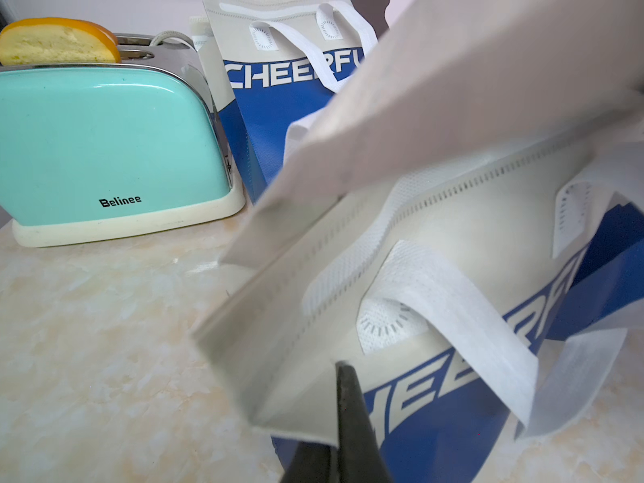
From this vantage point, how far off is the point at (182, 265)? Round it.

It's roughly 0.35 meters from the lens.

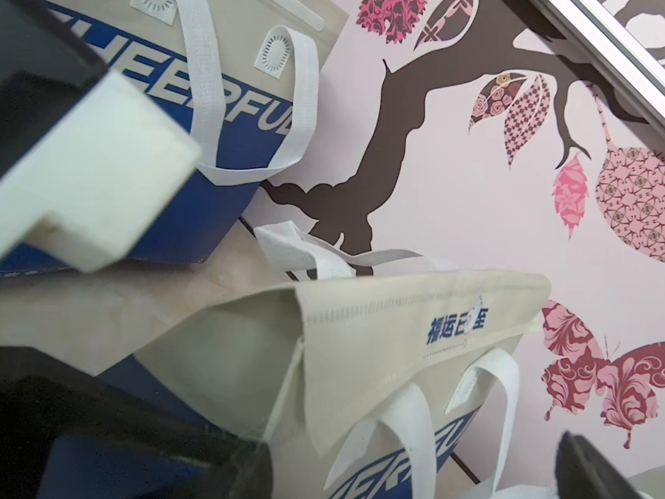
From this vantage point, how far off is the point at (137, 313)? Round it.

It's roughly 0.39 meters from the lens.

